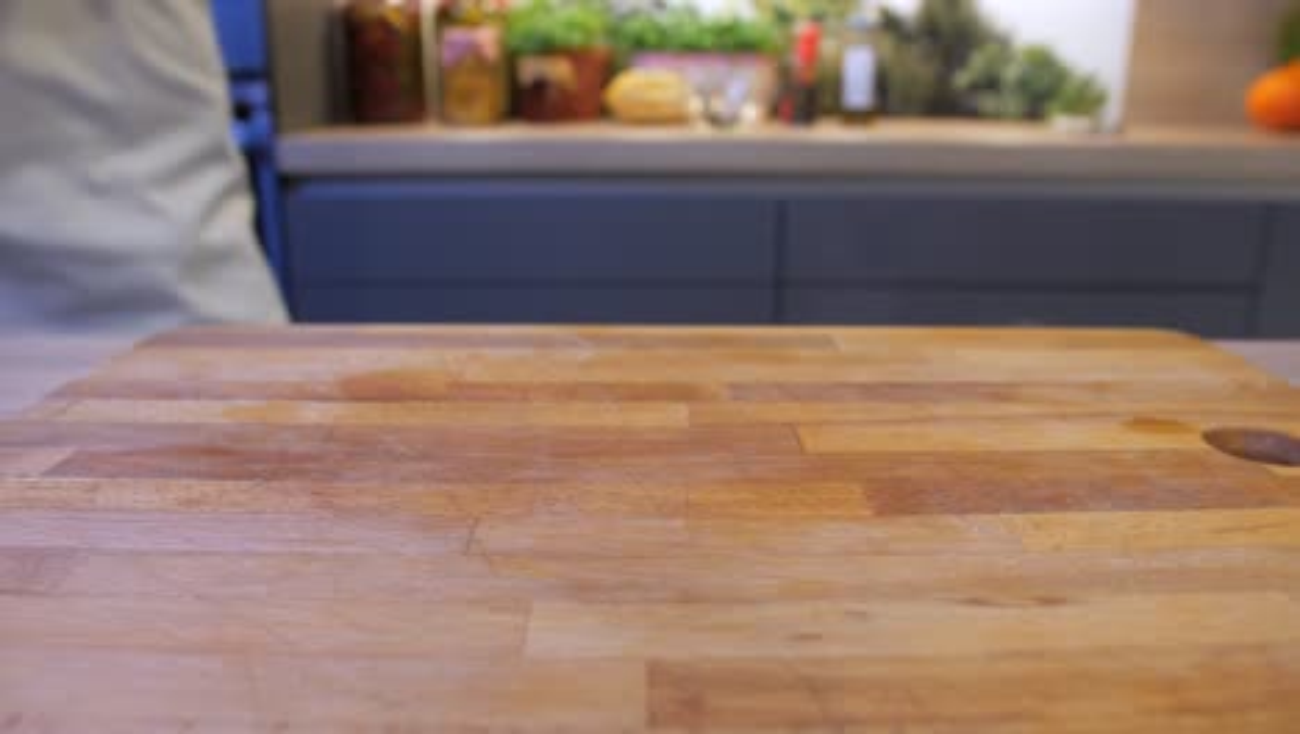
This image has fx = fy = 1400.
If I'm looking through this camera, how far away is the blue kitchen cabinet @ (x=531, y=254), in feet?
It's about 7.5 ft away.
What's the as-the-crow-flies distance from the blue kitchen cabinet @ (x=531, y=254) to the dark bottle @ (x=804, y=76), in feet?
2.1 ft or so.
How far would I have to move to get from the glass jar @ (x=473, y=73) to the spot at (x=373, y=12) in a straight line, in feet?
Close to 0.7 ft.
What distance separates the glass jar @ (x=473, y=73) from the camera, in feet?
8.4 ft, roughly.
Can you tell how far the dark bottle @ (x=804, y=76) is from the camera, in feet?
Looks like 8.3 ft.
What's the range from the camera to the spot at (x=29, y=307), in feet?
It's 5.8 ft away.
In three-dimensional space, how far apart are the spot at (x=487, y=209) and the spot at (x=29, y=307), in feet?
They're about 2.5 ft apart.
Say the depth of the spot at (x=373, y=12). Use feet.
The depth is 8.2 ft.
